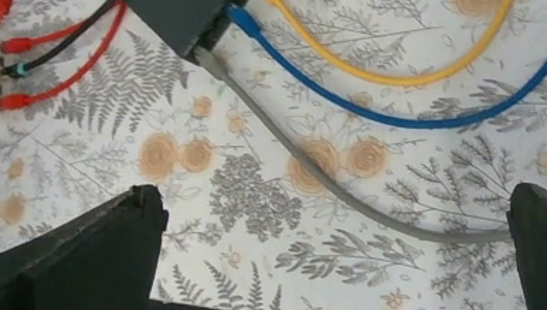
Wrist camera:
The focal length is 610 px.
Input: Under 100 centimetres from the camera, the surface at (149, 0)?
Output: Yes.
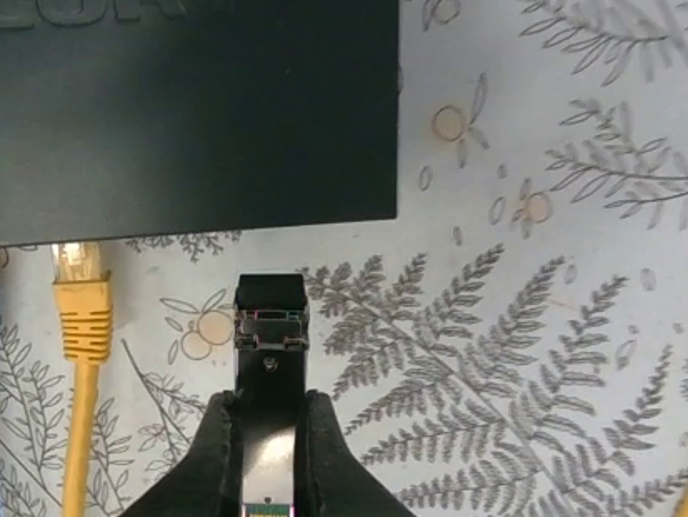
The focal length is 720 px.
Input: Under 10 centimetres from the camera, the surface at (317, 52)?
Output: No.
